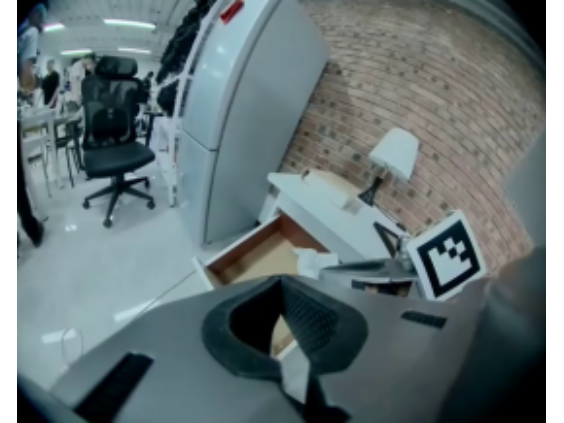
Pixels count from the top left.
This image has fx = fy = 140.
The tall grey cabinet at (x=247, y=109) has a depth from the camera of 511 mm.
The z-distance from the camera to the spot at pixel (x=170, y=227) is 843 mm.
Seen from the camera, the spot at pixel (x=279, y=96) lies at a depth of 569 mm.
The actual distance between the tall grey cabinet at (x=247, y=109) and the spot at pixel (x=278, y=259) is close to 632 mm.
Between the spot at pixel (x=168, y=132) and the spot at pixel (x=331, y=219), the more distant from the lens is the spot at pixel (x=168, y=132).
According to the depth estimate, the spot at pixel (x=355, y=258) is 296 mm from the camera.
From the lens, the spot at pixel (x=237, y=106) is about 468 mm away.
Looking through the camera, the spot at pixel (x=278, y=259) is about 456 mm away.
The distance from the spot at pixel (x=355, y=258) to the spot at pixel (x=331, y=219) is 114 mm.
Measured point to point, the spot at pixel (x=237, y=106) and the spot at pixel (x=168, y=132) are 724 mm apart.
